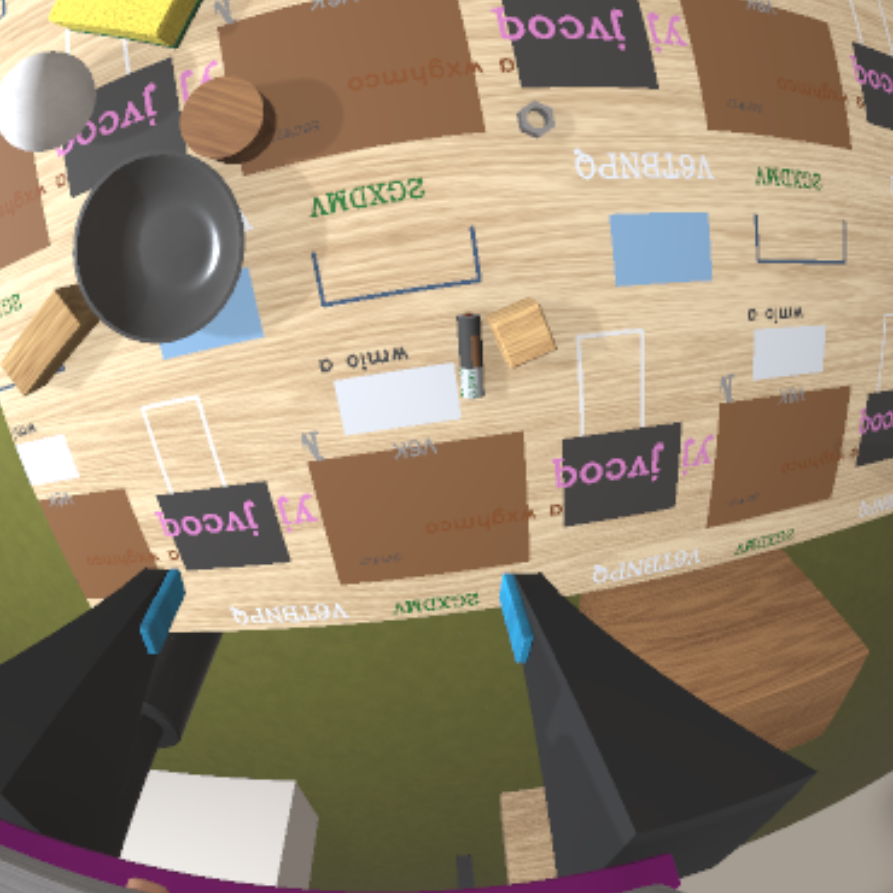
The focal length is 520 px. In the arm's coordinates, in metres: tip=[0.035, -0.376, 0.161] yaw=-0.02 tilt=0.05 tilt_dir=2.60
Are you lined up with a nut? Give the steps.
Nut: at (539, 109)
Where the gripper would land: (383, 354)
Gap right in the image ≈ 0.089 m
Gap up in the image ≈ 0.153 m
Image right, in the arm's axes = (cos(yaw), sin(yaw)) = (cos(-0.02), sin(-0.02)) = (1.000, -0.020)
Image up, in the arm's axes = (-sin(yaw), cos(yaw)) = (0.020, 1.000)
Move = gap right * image right + gap up * image up = 0.089 * (1.000, -0.020) + 0.153 * (0.020, 1.000) = (0.092, 0.151) m
Target = tip + move = (0.035, -0.376) + (0.092, 0.151) = (0.127, -0.225) m
Length of the move = sqrt(0.092^2 + 0.151^2) = 0.177 m
Lined up (within 0.02 m)? 0.177 >= 0.02, so no
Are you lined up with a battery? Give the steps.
Battery: at (471, 355)
Where the gripper would land: (383, 354)
Gap right in the image ≈ 0.052 m
Gap up in the image ≈ 0.003 m
Image right, in the arm's axes = (cos(yaw), sin(yaw)) = (cos(-0.02), sin(-0.02)) = (1.000, -0.020)
Image up, in the arm's axes = (-sin(yaw), cos(yaw)) = (0.020, 1.000)
Move = gap right * image right + gap up * image up = 0.052 * (1.000, -0.020) + 0.003 * (0.020, 1.000) = (0.052, 0.002) m
Target = tip + move = (0.035, -0.376) + (0.052, 0.002) = (0.087, -0.374) m
Length of the move = sqrt(0.052^2 + 0.002^2) = 0.052 m
Lined up (within 0.02 m)? 0.052 >= 0.02, so no
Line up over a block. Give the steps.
Block: at (522, 331)
Where the gripper would land: (383, 354)
Gap right in the image ≈ 0.078 m
Gap up in the image ≈ 0.022 m
Image right, in the arm's axes = (cos(yaw), sin(yaw)) = (cos(-0.02), sin(-0.02)) = (1.000, -0.020)
Image up, in the arm's axes = (-sin(yaw), cos(yaw)) = (0.020, 1.000)
Move = gap right * image right + gap up * image up = 0.078 * (1.000, -0.020) + 0.022 * (0.020, 1.000) = (0.078, 0.020) m
Target = tip + move = (0.035, -0.376) + (0.078, 0.020) = (0.113, -0.356) m
Length of the move = sqrt(0.078^2 + 0.020^2) = 0.081 m
Lined up already (within 0.02 m)? 0.081 >= 0.02, so no
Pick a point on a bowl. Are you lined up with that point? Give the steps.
Bowl: at (158, 247)
Where the gripper would land: (383, 354)
Gap right in the image ≈ -0.141 m
Gap up in the image ≈ 0.073 m
Image right, in the arm's axes = (cos(yaw), sin(yaw)) = (cos(-0.02), sin(-0.02)) = (1.000, -0.020)
Image up, in the arm's axes = (-sin(yaw), cos(yaw)) = (0.020, 1.000)
Move = gap right * image right + gap up * image up = -0.141 * (1.000, -0.020) + 0.073 * (0.020, 1.000) = (-0.140, 0.076) m
Target = tip + move = (0.035, -0.376) + (-0.140, 0.076) = (-0.105, -0.300) m
Length of the move = sqrt((-0.140)^2 + 0.076^2) = 0.159 m
Lined up (within 0.02 m)? 0.159 >= 0.02, so no
